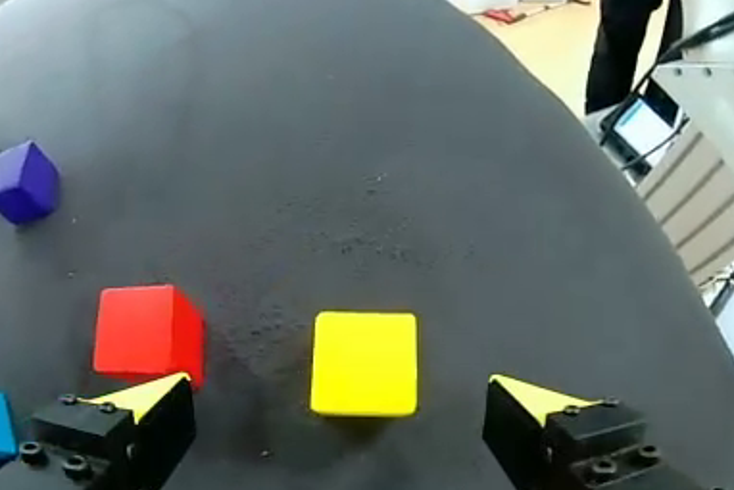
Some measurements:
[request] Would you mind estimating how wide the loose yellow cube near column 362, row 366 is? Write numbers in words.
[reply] thirty-two millimetres
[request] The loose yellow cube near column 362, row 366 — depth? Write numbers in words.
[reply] one hundred sixteen millimetres
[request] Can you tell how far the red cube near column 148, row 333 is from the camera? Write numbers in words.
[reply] one hundred twenty-one millimetres
